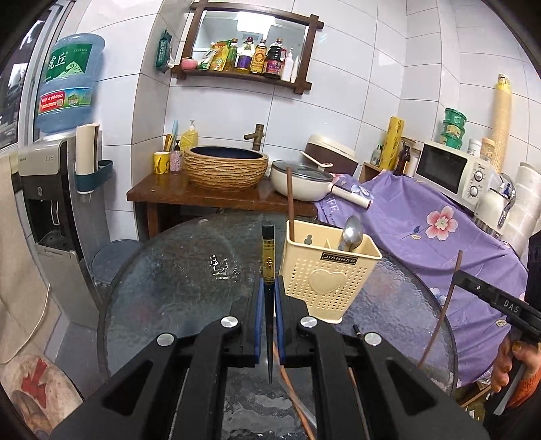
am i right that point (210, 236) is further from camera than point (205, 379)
Yes.
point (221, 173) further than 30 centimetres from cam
Yes.
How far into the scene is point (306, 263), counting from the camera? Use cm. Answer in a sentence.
Seen from the camera, point (306, 263) lies at a depth of 27.8 centimetres.
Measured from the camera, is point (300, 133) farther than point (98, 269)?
Yes.
